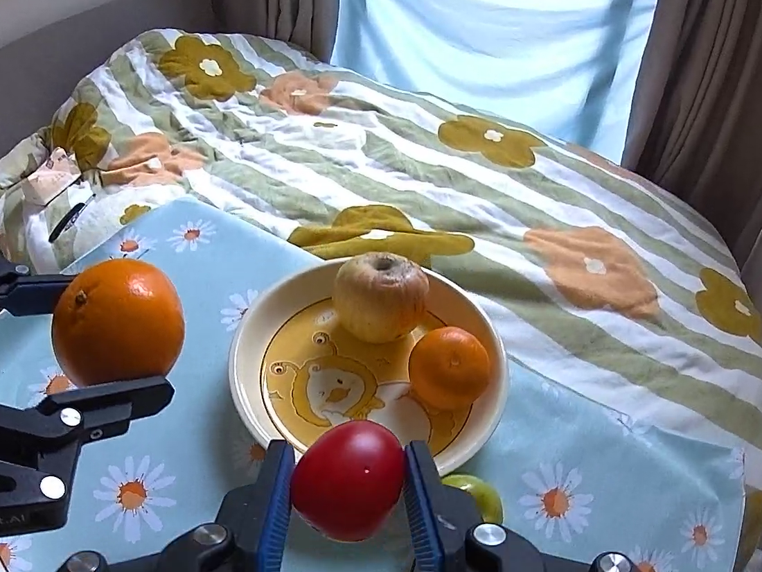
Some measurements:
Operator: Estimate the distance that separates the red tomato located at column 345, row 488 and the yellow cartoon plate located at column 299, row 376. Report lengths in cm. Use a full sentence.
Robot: From the red tomato located at column 345, row 488 to the yellow cartoon plate located at column 299, row 376 it is 21.6 centimetres.
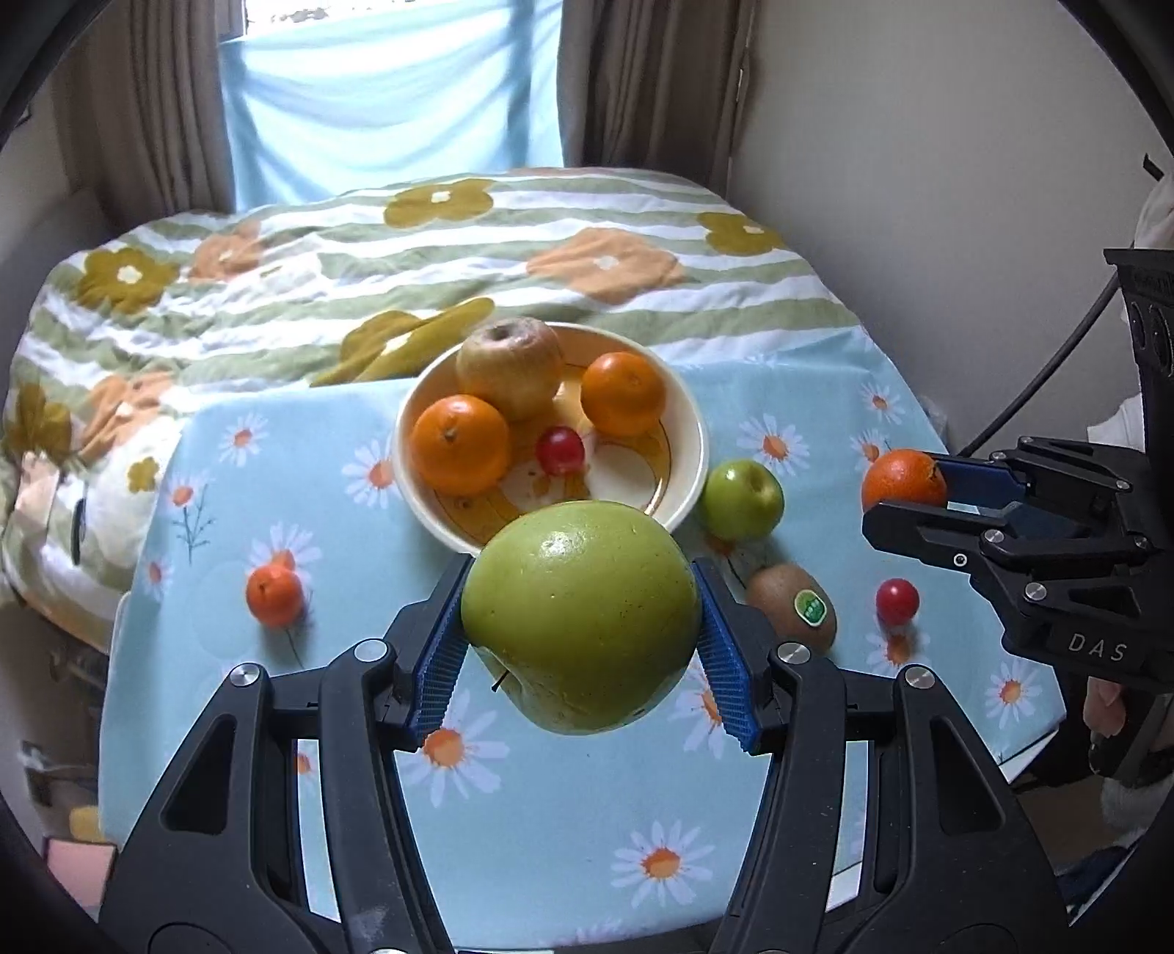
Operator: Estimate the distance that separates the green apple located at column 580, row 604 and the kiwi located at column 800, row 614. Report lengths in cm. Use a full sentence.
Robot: From the green apple located at column 580, row 604 to the kiwi located at column 800, row 614 it is 18.7 centimetres.
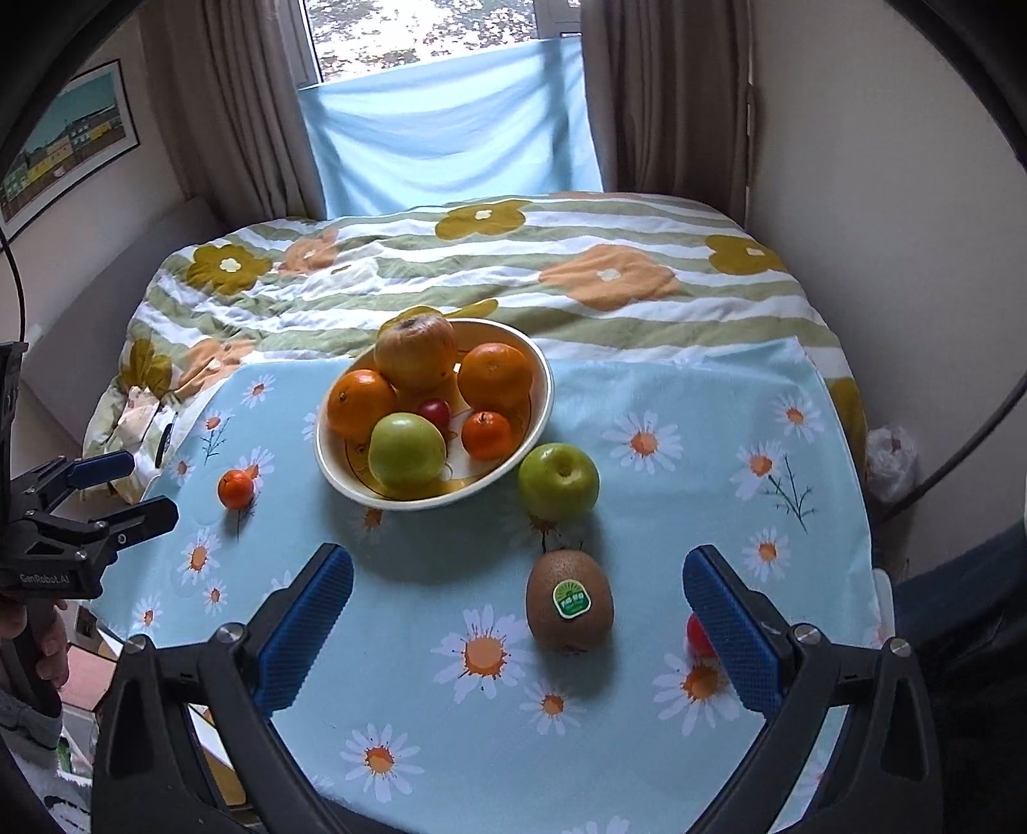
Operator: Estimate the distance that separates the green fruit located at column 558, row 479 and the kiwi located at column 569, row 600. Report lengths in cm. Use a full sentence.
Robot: From the green fruit located at column 558, row 479 to the kiwi located at column 569, row 600 it is 7.2 centimetres.
